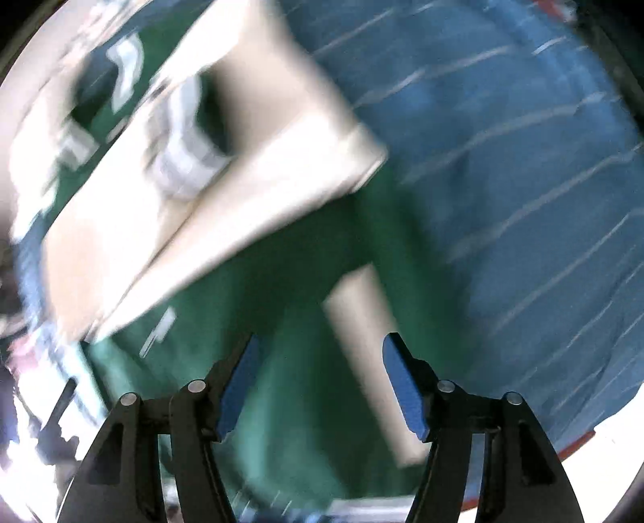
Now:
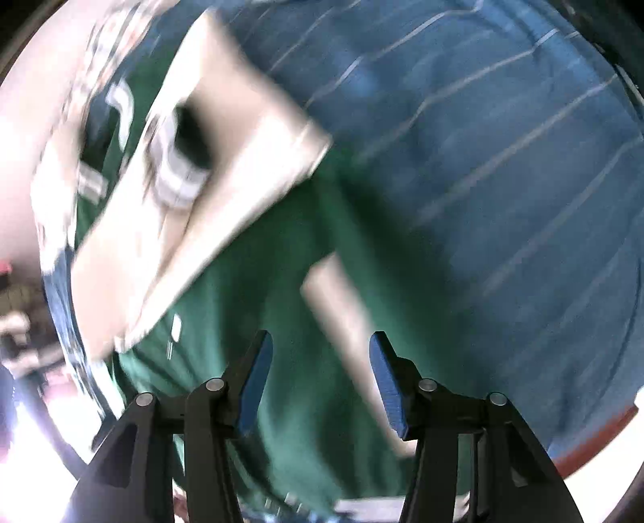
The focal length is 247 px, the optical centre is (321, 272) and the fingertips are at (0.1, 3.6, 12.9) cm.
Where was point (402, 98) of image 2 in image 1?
[455, 125]
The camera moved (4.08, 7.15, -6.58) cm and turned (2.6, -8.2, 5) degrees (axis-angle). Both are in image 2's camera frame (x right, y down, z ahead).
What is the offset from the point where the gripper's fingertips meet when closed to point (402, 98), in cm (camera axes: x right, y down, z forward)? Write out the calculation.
In image 1: (455, 125)
Lens distortion: too large to triangulate
Depth: about 16.7 cm
Right of the camera: about 7.0 cm
Down from the camera: about -15.1 cm
Offset = (right, down, depth) - fingertips = (7.0, -15.1, 16.7) - (0.1, 3.6, 12.9) = (6.9, -18.7, 3.8) cm
Would closing now pinch that exact spot? no
